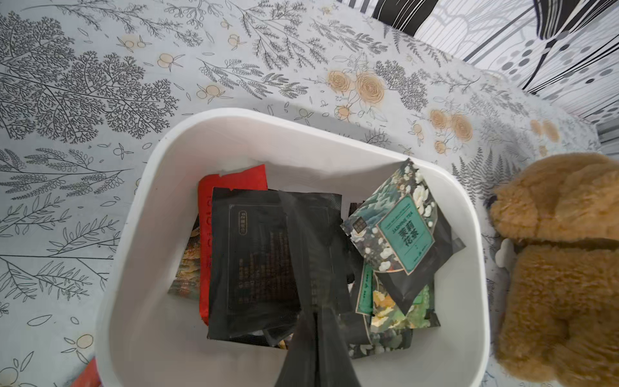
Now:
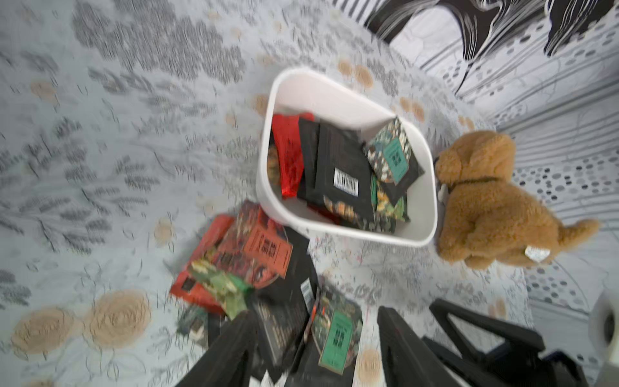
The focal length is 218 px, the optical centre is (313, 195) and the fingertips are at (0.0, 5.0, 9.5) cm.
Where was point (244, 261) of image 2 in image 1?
out of view
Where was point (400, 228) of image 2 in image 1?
[422, 338]
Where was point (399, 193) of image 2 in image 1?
[417, 285]
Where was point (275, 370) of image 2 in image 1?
out of view
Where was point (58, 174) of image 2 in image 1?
out of view
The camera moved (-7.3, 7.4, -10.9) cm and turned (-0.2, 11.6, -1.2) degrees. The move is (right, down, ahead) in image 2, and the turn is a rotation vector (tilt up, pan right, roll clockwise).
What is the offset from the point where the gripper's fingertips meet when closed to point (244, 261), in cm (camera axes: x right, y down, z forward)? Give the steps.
In image 1: out of view, so can't triangulate
Estimated depth ≈ 20.2 cm
Right of the camera ≈ -6.4 cm
Down from the camera ≈ 5.7 cm
From the fingertips = (right, down, depth) - fingertips = (-6.4, 5.7, 20.2) - (0.0, 5.0, 9.5) = (-6.4, 0.7, 10.7) cm
Between the fingers? no
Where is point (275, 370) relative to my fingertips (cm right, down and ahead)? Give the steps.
In image 1: out of view, so can't triangulate
Estimated depth ≈ 19.8 cm
Right of the camera ≈ -3.5 cm
Down from the camera ≈ 14.9 cm
From the fingertips = (right, down, depth) - fingertips = (-3.5, 14.9, 19.8) - (0.0, 5.0, 9.5) = (-3.5, 9.9, 10.3) cm
Between the fingers? no
